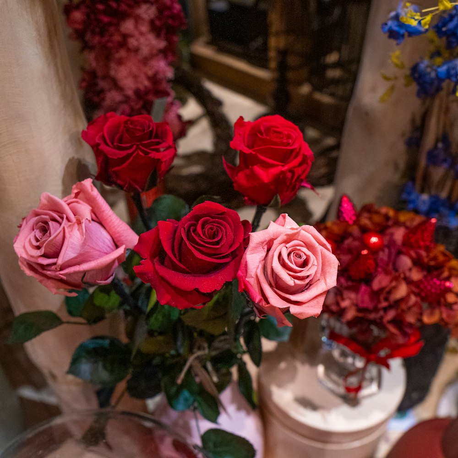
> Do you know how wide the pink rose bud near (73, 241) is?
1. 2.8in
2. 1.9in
1.
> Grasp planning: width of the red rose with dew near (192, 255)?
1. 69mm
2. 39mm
1.
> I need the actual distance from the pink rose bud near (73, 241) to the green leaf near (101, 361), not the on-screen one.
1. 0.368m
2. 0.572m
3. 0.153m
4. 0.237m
3.
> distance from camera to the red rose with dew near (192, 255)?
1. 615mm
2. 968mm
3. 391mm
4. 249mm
3.
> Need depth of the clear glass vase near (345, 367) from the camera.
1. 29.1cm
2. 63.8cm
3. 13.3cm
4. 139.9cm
2.
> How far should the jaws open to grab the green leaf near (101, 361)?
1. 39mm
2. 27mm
1.
